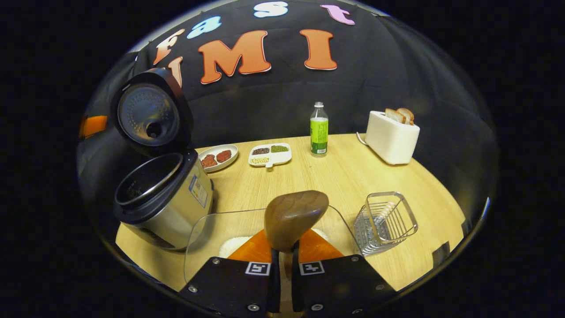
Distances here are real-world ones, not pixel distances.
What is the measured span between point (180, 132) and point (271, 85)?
497 millimetres

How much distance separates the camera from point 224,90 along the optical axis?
1.873 feet

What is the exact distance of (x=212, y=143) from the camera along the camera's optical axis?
75.2cm

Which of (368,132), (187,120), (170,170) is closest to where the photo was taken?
(170,170)

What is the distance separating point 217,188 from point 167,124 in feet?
0.879

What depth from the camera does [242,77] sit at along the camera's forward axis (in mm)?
537

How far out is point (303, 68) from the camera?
0.518m

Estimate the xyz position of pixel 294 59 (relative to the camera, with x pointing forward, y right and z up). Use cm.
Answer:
(48.8, 4.7, 53.2)

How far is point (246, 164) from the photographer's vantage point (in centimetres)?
51.8

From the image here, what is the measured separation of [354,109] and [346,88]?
131 mm

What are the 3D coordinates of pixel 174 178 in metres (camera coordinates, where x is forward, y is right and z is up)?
(0.188, -0.189, -0.032)

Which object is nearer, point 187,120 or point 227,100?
point 187,120

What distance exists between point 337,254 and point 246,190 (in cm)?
34.7

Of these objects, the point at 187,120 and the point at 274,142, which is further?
the point at 274,142

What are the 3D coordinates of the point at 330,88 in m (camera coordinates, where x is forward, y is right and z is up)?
(0.577, 0.226, 0.404)

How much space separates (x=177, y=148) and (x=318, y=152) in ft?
1.453

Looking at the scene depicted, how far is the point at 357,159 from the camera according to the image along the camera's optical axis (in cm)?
46.4

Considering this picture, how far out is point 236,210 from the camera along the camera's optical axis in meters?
0.322

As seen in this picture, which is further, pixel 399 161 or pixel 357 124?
pixel 357 124

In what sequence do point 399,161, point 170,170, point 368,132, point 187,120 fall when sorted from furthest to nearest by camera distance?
point 368,132 → point 399,161 → point 187,120 → point 170,170

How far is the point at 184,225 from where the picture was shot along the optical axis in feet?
0.583

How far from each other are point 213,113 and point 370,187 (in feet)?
2.553

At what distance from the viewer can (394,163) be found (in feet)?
1.236
